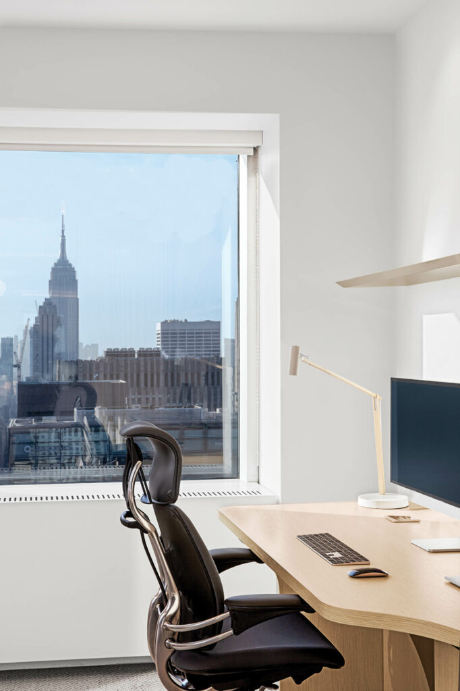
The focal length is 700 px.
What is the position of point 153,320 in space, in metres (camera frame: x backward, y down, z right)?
(-3.57, -0.13, -0.39)

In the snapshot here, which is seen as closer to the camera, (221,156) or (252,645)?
(252,645)

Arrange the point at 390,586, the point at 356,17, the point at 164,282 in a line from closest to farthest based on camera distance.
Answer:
the point at 390,586, the point at 356,17, the point at 164,282

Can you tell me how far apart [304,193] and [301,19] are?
28.9 inches

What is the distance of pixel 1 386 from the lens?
3455mm

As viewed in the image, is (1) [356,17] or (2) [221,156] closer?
(1) [356,17]

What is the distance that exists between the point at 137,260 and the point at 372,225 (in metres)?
1.18

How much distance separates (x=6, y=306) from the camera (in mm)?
3469

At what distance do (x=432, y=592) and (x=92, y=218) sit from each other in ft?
8.09

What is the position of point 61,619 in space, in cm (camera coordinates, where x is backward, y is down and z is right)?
(-304, 119, -73)

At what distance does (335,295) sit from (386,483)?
892 mm

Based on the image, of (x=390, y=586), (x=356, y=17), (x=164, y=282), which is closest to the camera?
(x=390, y=586)

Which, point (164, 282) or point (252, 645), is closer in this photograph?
point (252, 645)

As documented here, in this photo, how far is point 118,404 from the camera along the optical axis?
352 centimetres

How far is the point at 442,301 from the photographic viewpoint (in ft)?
8.99

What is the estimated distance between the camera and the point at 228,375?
11.9 ft

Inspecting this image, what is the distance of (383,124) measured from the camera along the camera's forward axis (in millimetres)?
3215

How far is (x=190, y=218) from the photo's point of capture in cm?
359

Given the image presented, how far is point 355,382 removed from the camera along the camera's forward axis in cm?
320

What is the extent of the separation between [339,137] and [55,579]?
233 cm

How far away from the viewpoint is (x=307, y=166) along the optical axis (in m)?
3.18

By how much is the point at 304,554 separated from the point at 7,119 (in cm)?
236

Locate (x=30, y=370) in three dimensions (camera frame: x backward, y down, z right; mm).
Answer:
(-3473, 122, -988)
